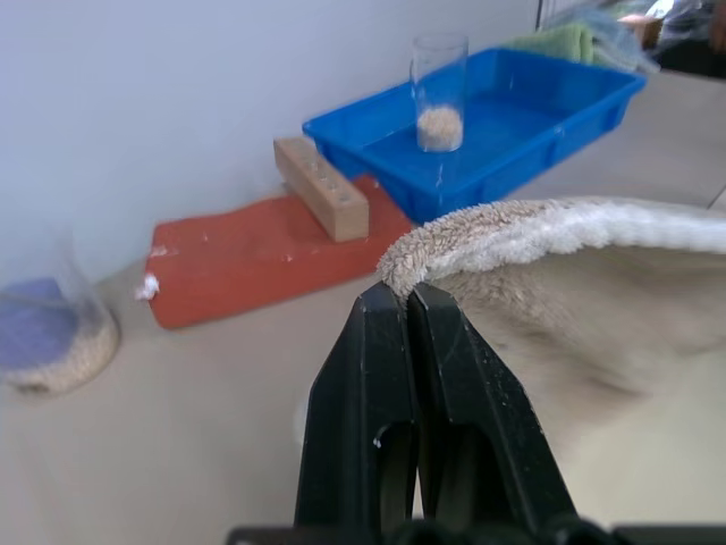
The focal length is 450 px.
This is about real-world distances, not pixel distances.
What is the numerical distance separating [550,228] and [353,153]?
399 mm

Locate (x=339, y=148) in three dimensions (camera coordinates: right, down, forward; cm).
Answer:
(-2.4, -13.8, 48.9)

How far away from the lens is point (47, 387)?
0.337 metres

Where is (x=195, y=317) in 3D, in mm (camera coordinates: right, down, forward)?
(-139, 36, 375)

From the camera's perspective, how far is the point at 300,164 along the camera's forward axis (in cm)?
44.3

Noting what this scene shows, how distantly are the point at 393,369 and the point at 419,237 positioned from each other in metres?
0.039

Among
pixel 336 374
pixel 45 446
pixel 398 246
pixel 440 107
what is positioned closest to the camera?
pixel 336 374

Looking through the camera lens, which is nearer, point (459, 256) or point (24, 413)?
point (459, 256)

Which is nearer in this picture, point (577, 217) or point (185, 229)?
point (577, 217)

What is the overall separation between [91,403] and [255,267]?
164 millimetres

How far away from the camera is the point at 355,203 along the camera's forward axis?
37.9 cm

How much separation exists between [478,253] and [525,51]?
666 millimetres

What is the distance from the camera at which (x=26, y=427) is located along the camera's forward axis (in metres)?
0.335

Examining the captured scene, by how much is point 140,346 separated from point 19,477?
119 mm

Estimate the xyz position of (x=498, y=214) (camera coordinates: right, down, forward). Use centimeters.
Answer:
(3.1, -1.4, 10.1)

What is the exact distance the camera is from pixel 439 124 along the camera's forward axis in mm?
536

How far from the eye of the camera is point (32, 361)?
32.5 centimetres

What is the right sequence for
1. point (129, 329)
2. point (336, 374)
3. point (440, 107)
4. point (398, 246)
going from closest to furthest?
point (336, 374), point (398, 246), point (129, 329), point (440, 107)

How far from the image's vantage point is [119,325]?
0.405 meters

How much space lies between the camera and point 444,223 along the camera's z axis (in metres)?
0.100

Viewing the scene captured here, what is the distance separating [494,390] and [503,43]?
2.386 feet

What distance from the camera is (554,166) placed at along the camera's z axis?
506 millimetres

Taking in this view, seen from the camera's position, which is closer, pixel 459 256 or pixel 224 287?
pixel 459 256
